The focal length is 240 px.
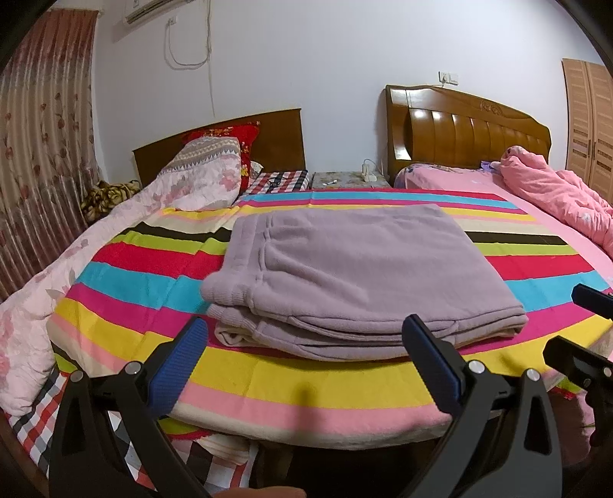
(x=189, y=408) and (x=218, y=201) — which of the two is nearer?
(x=189, y=408)

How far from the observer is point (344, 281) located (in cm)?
21.8

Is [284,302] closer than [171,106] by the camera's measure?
Yes

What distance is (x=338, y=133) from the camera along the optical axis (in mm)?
1487

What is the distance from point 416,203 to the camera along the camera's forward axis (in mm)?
497

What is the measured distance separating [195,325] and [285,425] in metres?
0.111

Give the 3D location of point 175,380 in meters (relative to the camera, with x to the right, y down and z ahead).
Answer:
(-0.050, 0.050, 0.072)

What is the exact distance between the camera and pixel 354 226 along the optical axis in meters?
0.290

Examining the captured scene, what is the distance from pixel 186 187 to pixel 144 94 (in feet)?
3.855

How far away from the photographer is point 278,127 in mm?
1460

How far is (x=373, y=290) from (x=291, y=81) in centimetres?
163.2

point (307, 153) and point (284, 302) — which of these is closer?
point (284, 302)

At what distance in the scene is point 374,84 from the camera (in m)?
1.274

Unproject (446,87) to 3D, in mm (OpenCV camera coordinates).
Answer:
(1038, -1207, 1180)

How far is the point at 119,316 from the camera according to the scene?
255mm

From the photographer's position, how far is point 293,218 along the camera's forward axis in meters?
0.300

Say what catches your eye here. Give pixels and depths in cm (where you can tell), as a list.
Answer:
- striped blanket (291, 383): 17.3 cm
- pink duvet (556, 195)
- nightstand (349, 180): 140.4 cm

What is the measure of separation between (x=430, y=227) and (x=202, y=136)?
1574 millimetres
